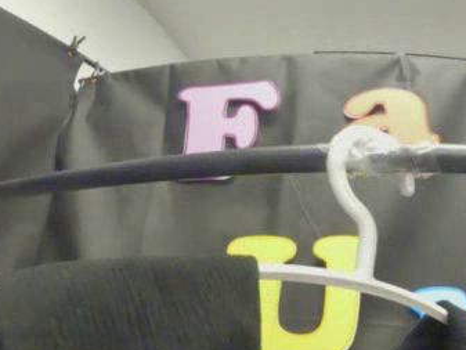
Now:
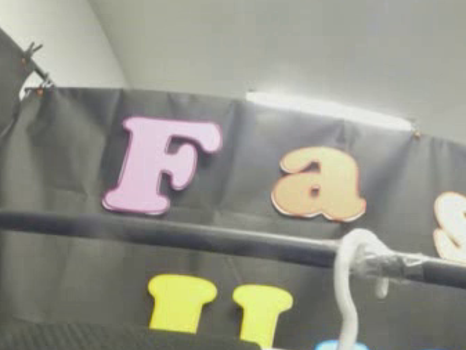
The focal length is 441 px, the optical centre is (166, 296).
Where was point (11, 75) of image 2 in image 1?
[61, 69]
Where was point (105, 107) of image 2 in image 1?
[159, 83]
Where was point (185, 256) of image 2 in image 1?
[262, 217]
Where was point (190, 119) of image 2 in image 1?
[243, 81]
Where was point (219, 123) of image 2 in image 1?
[273, 80]
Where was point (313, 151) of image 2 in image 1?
[375, 93]
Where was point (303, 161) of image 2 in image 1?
[366, 104]
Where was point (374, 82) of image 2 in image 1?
[428, 24]
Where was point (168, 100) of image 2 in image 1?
[218, 66]
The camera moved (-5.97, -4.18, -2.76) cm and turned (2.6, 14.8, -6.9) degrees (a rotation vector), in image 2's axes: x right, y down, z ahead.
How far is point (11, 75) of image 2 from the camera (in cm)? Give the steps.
Match in image 1: (61, 69)
Lens distortion: too large to triangulate
Depth ≈ 118.5 cm
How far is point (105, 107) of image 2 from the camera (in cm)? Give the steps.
Match in image 1: (159, 83)
Lens distortion: too large to triangulate
Depth ≈ 120.2 cm
